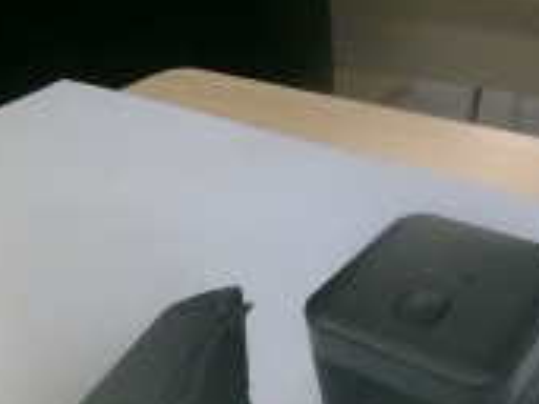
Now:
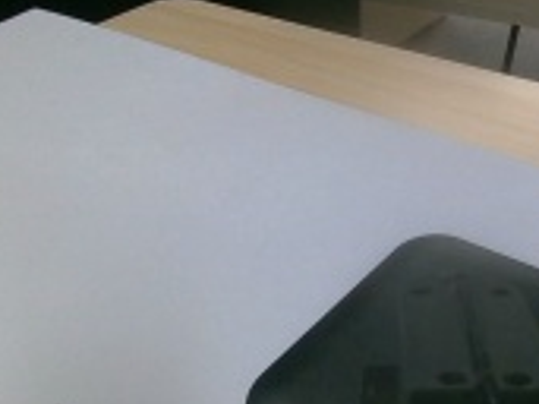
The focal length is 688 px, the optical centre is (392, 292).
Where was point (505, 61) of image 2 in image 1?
[471, 116]
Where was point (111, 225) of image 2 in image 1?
[160, 242]
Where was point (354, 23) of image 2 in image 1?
[331, 89]
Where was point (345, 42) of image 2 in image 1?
[331, 102]
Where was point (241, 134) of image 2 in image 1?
[256, 172]
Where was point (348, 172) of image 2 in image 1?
[345, 197]
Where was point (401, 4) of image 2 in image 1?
[371, 72]
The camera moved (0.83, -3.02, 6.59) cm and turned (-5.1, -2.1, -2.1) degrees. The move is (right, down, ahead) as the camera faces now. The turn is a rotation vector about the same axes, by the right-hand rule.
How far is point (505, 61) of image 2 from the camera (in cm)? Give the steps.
Same point in image 1: (471, 116)
Lens distortion: small
Corrected for the turn = (471, 116) rotated by (5.1, 2.1, 2.1) degrees = (507, 52)
Shift in y = 52 - 61 = -9 px, too small to triangulate
Estimated depth ≈ 160.0 cm
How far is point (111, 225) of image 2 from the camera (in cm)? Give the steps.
Same point in image 1: (160, 242)
Lens distortion: small
Corrected for the turn = (160, 242) rotated by (5.1, 2.1, 2.1) degrees = (188, 173)
Shift in x = 188 - 111 = 77 px
Pixels from centre = 188 - 392 = -204 px
Depth = (focal length * move right - pixels from centre * move ahead) / shift = (688 * 0.83 - (-204) * 6.59) / 77 = (571.04 - (-1344.36)) / 77 = 1915.4 / 77 = 24.9 cm
